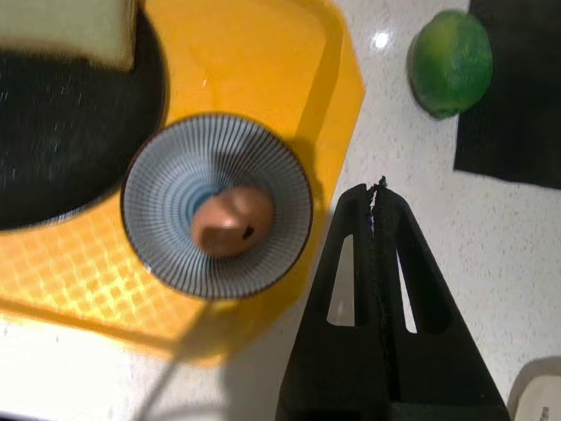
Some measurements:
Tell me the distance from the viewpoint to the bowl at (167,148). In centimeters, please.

Around 28.0 cm.

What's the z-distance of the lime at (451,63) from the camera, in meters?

Around 0.328 m.

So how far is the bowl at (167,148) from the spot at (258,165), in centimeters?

Around 6.1 cm.

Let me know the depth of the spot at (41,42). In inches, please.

Around 11.5 in.

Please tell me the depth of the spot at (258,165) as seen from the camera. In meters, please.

Around 0.304 m.

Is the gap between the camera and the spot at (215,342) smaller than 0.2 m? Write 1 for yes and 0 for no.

0

